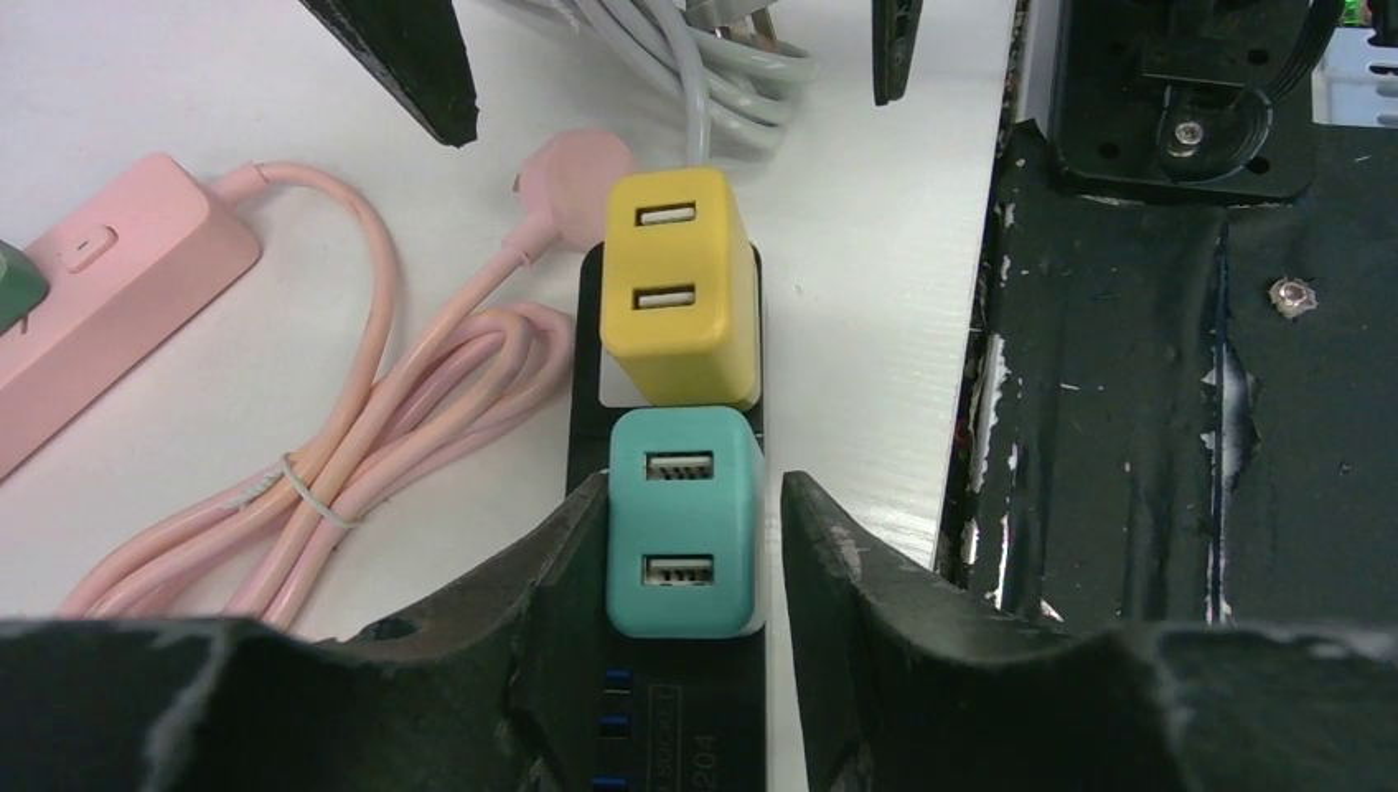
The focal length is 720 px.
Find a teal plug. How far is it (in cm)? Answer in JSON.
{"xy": [686, 479], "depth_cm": 12.9}
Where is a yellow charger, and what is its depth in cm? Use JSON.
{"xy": [681, 342], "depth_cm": 13.0}
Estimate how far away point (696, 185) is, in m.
0.138
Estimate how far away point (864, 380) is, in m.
0.209
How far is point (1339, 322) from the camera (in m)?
0.191
